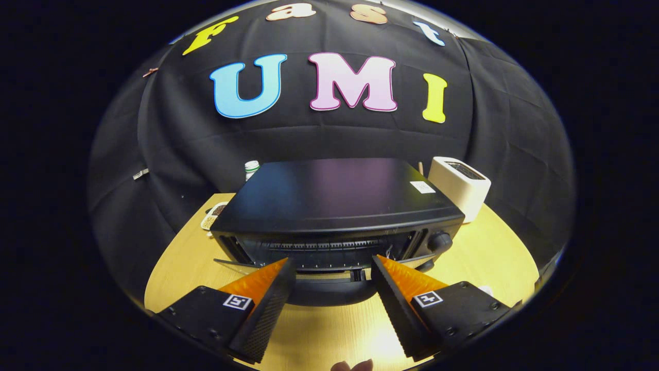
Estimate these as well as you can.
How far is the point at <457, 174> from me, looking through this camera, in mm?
About 373mm.
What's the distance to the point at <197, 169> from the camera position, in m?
About 0.589m.
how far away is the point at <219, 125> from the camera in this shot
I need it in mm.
About 542mm.
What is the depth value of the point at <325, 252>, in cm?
About 30.3cm.
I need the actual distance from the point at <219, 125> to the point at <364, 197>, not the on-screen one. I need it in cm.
About 70.3cm.
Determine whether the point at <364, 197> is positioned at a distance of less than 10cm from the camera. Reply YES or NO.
NO.
